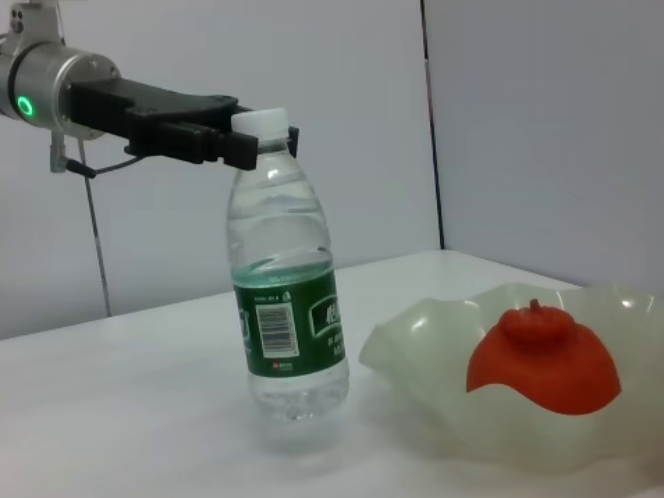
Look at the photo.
How far does the point at [13, 219] lie from the point of view of this shot? Reply in plain English.
Estimated at 86.6 centimetres.
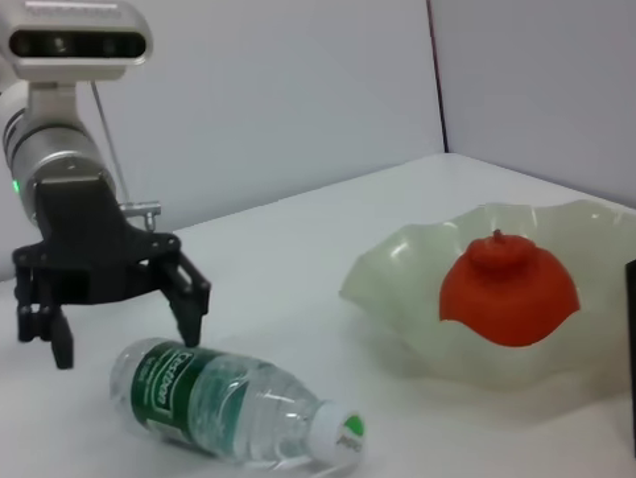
How far does the point at [261, 68] lie from the point of view of this shot? Reply in plain English.
Estimated at 94.2 centimetres.
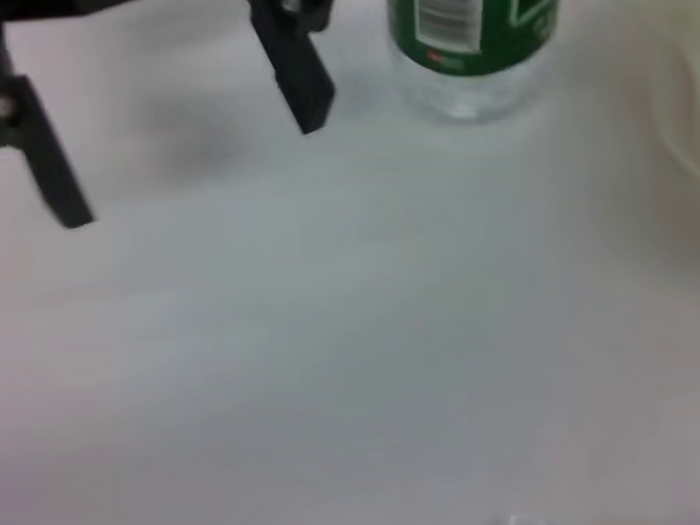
How far does the point at [55, 278] lie from the point of view of this shot? Reply in plain English.
Estimated at 26.2 centimetres.
